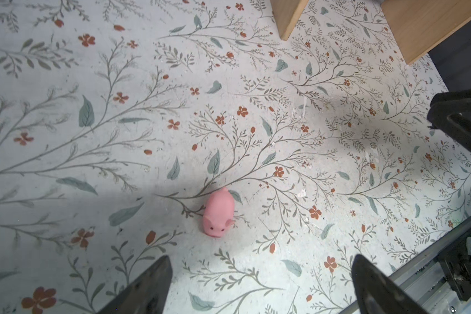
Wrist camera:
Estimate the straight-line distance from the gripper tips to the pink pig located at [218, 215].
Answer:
Approx. 0.106 m
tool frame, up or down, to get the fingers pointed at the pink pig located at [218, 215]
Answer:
Down
